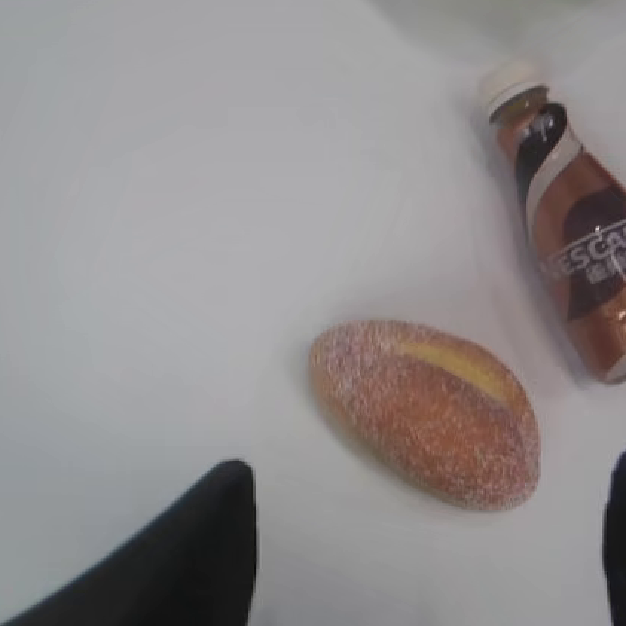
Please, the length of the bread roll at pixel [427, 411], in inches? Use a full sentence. The estimated length of the bread roll at pixel [427, 411] is 4.2in.
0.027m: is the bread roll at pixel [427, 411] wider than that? Yes.
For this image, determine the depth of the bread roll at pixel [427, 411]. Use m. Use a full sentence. Measured from the camera, the bread roll at pixel [427, 411] is 0.281m away.
